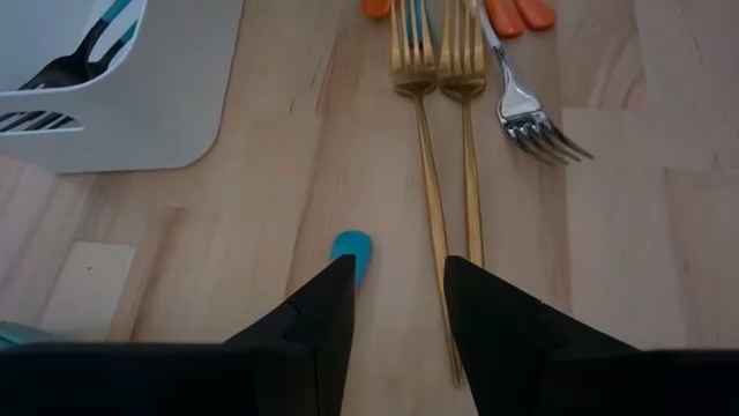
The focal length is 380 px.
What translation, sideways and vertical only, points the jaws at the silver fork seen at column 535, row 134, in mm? 79mm to the right, 25mm up
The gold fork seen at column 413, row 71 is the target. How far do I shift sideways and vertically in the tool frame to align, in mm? 15mm to the right, 58mm up
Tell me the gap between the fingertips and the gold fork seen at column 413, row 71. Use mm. 161mm
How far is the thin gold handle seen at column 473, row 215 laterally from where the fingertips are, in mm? 41mm to the right
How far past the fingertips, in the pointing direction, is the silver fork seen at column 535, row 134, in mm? 111mm
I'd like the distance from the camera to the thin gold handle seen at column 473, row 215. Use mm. 191mm
